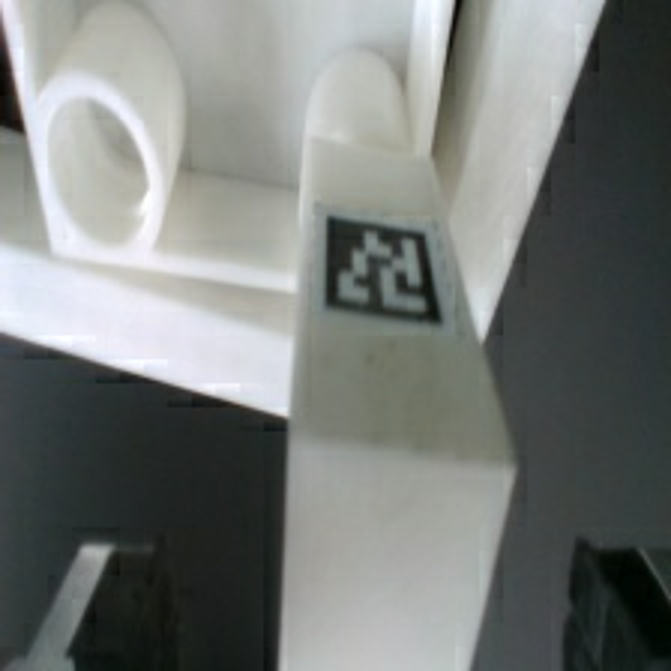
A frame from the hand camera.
Depth-wise, of the point at [103, 456] and the point at [178, 286], the nearer is the point at [178, 286].
The point at [250, 265] sits 147 mm from the camera.
In this image, the depth of the point at [25, 369] is roughly 196 mm.
The additional distance from the camera to the point at [223, 549], beyond the point at [49, 336], is 93 mm.
The range from the camera to the point at [169, 238] is 147 mm.
The estimated distance from the point at [103, 456] to the point at [223, 549] is 63 mm.
